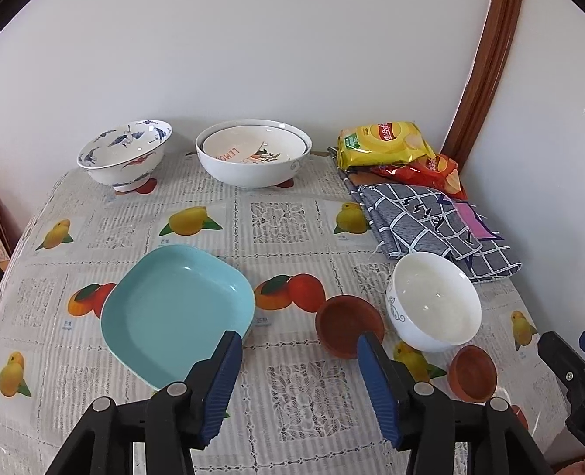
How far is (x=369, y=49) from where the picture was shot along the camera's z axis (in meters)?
0.444

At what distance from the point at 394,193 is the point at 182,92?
0.438m

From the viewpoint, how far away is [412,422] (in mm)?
59

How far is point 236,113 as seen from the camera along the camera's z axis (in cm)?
50.2

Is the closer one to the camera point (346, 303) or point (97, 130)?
point (346, 303)

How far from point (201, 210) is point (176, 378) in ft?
0.773

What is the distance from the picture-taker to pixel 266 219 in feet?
1.264

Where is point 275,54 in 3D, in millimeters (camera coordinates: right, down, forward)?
(-35, -358, 433)

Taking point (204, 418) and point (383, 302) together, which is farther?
point (383, 302)

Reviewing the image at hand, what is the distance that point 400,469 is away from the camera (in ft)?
0.553

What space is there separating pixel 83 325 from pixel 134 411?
0.854ft

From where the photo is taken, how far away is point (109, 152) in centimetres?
41.8

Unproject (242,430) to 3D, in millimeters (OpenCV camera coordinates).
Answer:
(-46, 169, 190)

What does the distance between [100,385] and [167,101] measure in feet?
1.623

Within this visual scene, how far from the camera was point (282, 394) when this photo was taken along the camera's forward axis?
0.726 ft

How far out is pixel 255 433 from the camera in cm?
19.0

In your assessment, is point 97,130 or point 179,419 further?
point 97,130

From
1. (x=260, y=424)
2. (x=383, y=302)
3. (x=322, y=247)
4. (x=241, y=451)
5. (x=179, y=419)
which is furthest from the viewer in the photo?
(x=322, y=247)

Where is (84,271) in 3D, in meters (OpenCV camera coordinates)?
(-0.281, 0.036, 0.281)

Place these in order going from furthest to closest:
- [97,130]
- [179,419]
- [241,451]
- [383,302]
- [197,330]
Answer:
[97,130] → [383,302] → [197,330] → [241,451] → [179,419]

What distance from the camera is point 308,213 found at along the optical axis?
40.3 cm

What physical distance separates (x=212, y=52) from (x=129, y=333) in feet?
1.582

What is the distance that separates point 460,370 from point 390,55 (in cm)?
59.1
